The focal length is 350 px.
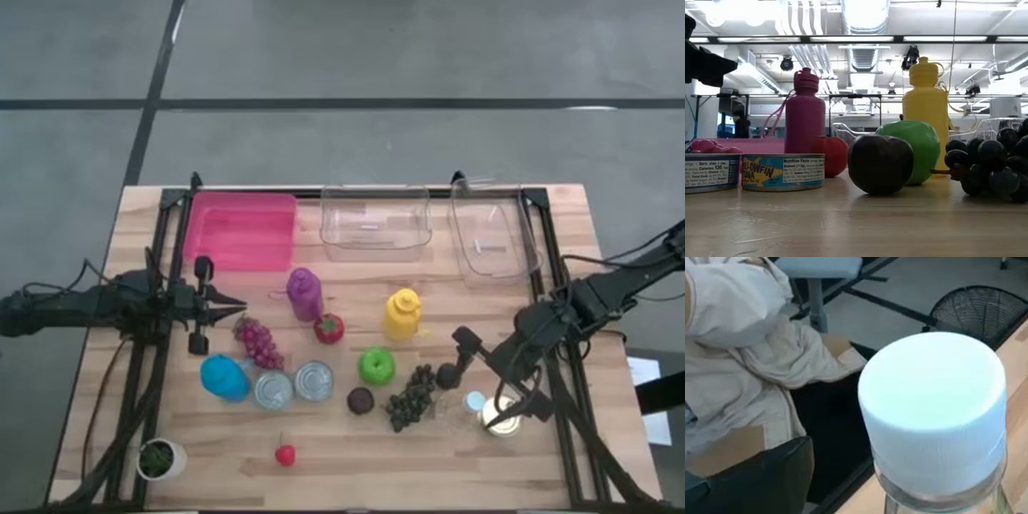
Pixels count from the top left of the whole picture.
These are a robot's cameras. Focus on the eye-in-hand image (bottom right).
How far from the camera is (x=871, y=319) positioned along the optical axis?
2.172m

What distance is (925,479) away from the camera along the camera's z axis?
0.224ft

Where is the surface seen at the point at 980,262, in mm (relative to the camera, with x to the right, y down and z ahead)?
(877, -870, 2415)

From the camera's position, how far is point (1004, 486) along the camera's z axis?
34.5cm

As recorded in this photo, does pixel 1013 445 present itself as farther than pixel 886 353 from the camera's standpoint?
Yes

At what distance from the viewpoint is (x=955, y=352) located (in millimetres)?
73

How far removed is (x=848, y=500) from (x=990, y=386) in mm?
340

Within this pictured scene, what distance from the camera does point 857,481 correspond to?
39.4 cm

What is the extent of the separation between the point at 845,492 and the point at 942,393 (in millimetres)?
342

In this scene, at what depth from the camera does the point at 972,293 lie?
3.856 ft

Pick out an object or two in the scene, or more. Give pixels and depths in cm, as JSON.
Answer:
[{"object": "white cap", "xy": [934, 402], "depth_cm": 6.4}]

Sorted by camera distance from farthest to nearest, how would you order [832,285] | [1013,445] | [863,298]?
[832,285], [863,298], [1013,445]

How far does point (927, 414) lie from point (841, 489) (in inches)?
13.62

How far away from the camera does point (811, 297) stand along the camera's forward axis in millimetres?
845

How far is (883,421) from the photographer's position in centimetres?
6.5

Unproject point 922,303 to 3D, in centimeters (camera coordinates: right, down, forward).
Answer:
(41.1, -51.4, 219.1)

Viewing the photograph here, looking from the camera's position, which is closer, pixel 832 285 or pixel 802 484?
pixel 802 484

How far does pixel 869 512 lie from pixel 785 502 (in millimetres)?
293
